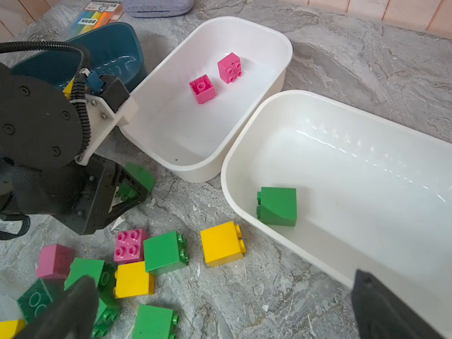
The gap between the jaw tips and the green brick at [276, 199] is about 8 in.
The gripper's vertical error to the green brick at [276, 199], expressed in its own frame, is 4 in down.
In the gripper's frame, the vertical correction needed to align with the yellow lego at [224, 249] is 5 in down.
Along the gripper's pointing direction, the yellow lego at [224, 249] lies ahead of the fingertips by 5 in.
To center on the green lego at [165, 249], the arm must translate left.
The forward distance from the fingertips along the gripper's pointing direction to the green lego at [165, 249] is 6 in.
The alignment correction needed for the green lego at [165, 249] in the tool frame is 2 in left and 6 in down.
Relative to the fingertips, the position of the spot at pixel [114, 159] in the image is higher.
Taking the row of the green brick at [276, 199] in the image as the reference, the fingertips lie below it.
